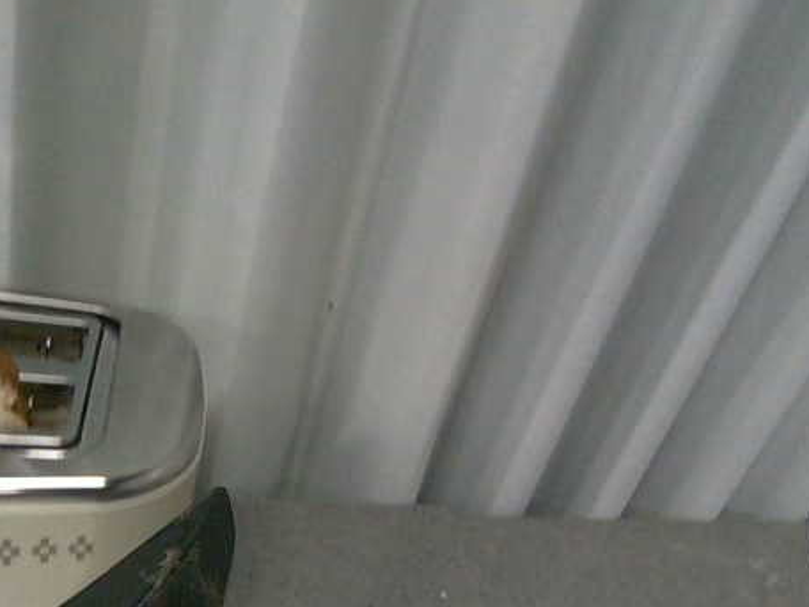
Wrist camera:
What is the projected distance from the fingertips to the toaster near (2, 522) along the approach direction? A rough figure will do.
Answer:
approx. 13 cm
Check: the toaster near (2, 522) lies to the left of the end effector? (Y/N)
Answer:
Y
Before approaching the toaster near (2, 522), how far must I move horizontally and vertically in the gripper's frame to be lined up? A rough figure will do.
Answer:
19 cm to the left, 13 cm down
